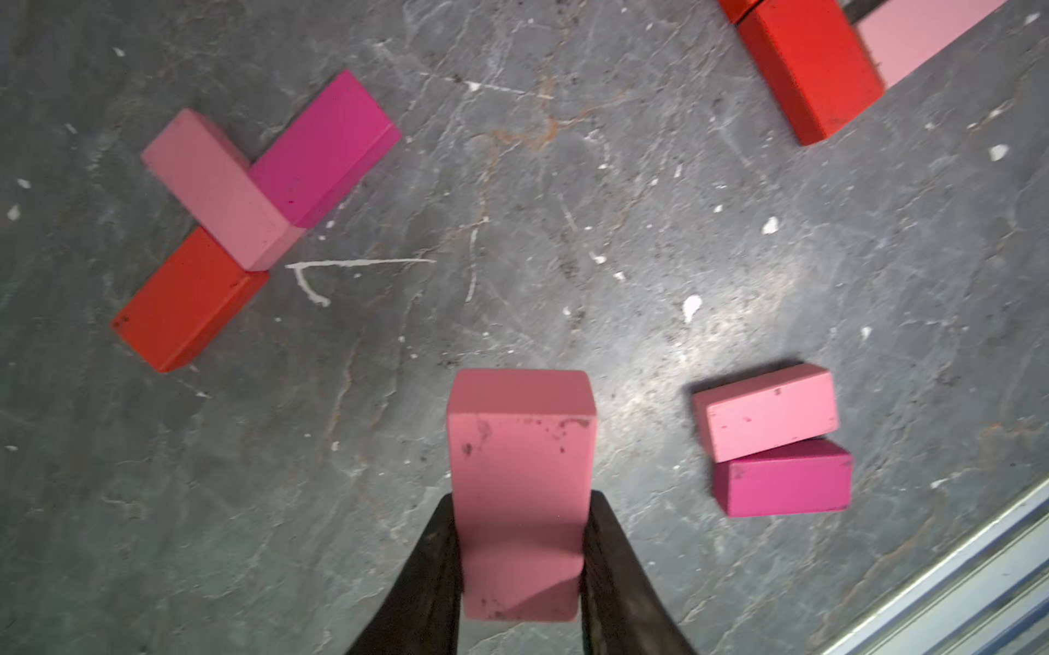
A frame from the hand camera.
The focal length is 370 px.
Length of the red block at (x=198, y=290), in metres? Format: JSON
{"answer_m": 0.060}
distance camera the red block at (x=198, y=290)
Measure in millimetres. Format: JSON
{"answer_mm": 160}
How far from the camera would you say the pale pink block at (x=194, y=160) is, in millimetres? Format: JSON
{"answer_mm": 154}
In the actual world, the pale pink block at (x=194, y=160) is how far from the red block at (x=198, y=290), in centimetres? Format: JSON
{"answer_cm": 5.1}
